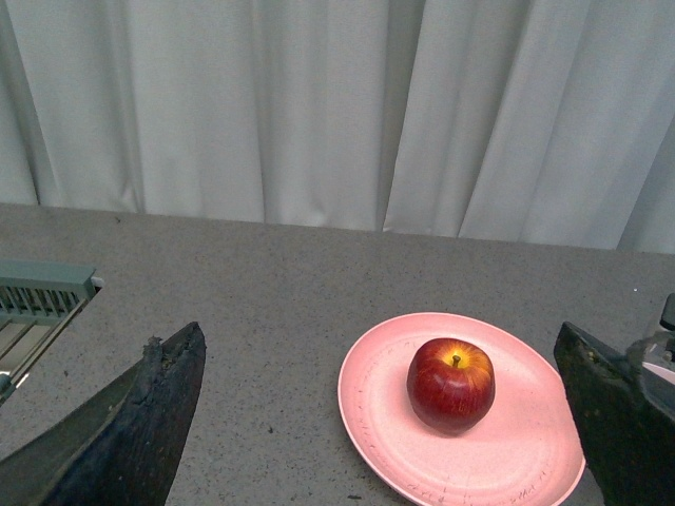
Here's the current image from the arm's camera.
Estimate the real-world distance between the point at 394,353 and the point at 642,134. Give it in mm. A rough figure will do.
The Euclidean distance from the point at 394,353 to the point at 642,134 measures 485 millimetres.
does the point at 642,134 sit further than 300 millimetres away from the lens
Yes
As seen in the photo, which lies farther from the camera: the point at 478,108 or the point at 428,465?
Of the point at 478,108 and the point at 428,465, the more remote from the camera is the point at 478,108.
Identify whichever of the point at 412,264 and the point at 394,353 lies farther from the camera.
Of the point at 412,264 and the point at 394,353, the one farther from the camera is the point at 412,264.
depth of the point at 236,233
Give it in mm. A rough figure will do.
The point at 236,233 appears at a camera distance of 683 millimetres.
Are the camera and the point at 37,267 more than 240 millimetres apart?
Yes
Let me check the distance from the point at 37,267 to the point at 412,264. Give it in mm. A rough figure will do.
The estimated distance from the point at 412,264 to the point at 37,267 is 533 millimetres.
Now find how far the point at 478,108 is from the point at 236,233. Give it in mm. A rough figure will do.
The actual distance between the point at 236,233 and the point at 478,108 is close to 412 millimetres.
